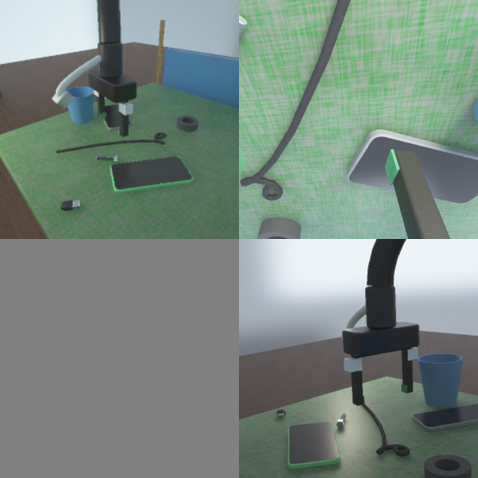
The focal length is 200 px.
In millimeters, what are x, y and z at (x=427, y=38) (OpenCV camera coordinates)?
(42, -50, 133)

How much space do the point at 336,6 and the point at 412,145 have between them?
123 millimetres

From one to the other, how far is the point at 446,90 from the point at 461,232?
26.2 cm

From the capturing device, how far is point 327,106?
15.7 cm

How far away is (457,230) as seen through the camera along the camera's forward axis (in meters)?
0.32

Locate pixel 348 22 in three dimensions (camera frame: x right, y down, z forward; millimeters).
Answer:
(-6, -57, 120)

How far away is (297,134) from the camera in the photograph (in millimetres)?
171

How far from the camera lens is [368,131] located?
178 mm

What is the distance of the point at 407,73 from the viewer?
0.15m

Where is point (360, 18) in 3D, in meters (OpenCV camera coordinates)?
(0.001, -0.059, 0.120)

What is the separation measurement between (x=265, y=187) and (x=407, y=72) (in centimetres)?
18.2

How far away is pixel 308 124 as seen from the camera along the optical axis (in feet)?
0.55

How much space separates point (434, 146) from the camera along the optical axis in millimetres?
188

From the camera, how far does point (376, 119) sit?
170mm

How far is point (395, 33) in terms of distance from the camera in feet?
0.42
